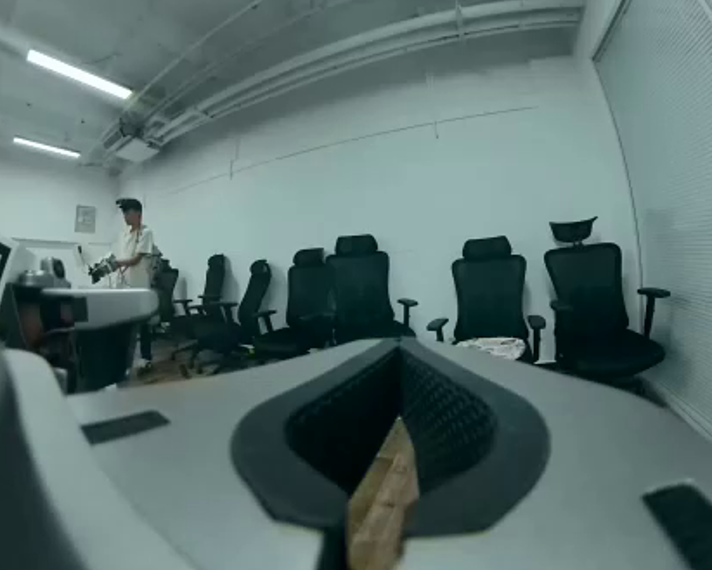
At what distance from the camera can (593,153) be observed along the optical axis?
50.29 inches

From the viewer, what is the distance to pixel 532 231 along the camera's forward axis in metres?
1.610

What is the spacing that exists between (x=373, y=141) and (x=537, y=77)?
1551 mm

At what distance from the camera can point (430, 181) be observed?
1889mm

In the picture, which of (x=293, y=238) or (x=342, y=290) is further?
(x=293, y=238)

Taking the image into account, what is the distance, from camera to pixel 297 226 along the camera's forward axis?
2.506 m

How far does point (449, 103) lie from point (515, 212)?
107.8 cm

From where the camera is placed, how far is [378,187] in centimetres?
208.8

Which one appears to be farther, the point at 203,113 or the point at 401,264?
the point at 203,113

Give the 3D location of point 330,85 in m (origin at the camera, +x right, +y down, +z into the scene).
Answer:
(-0.345, -1.978, 2.177)

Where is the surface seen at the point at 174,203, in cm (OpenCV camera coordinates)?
(-276.2, -105.5, 351.1)

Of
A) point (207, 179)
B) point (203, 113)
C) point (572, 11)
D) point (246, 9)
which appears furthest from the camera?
point (207, 179)

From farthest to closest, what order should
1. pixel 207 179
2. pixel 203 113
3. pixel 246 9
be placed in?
pixel 207 179, pixel 203 113, pixel 246 9

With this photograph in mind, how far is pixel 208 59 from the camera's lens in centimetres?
214.2

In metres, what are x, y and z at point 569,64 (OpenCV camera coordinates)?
(1.708, -1.721, 1.177)

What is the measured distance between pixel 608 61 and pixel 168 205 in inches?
209.41

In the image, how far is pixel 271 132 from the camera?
100.67 inches

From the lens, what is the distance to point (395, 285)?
214.3 cm

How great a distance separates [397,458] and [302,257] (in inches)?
67.49

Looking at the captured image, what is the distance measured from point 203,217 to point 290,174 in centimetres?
149.9

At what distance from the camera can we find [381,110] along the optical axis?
1.976m

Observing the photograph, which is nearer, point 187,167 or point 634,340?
point 634,340

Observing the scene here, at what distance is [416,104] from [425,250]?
4.183 feet
